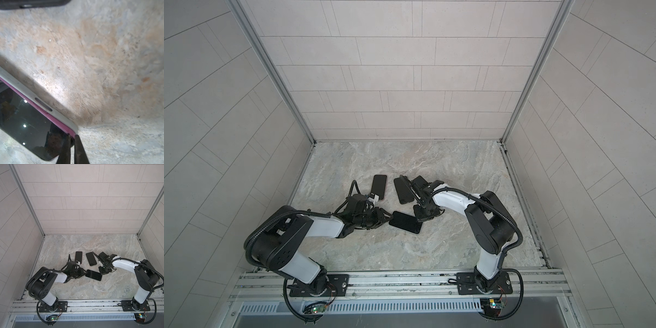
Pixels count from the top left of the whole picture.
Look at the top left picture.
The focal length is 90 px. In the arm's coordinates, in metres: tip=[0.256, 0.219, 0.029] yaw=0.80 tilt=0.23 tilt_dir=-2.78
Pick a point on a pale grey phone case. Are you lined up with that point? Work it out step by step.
Pale grey phone case: pixel (15, 84)
Spot straight below the gripper: (72, 127)
Gap right in the image ~ -0.054 m
Gap up in the image ~ 0.053 m
Image right, in the arm's axes = (cos(yaw), sin(yaw)) = (cos(0.80), sin(0.80)) = (0.697, 0.717)
Image up, in the arm's axes = (-sin(yaw), cos(yaw)) = (-0.717, 0.697)
Move = gap right * image right + gap up * image up = -0.054 * (0.697, 0.717) + 0.053 * (-0.717, 0.697) = (-0.076, -0.002) m
New position = tip + move = (0.256, 0.219) + (-0.076, -0.002) = (0.180, 0.217) m
Length of the move = sqrt((-0.076)**2 + (-0.002)**2) = 0.076 m
Lined up (within 0.02 m)? 0.076 >= 0.02, so no
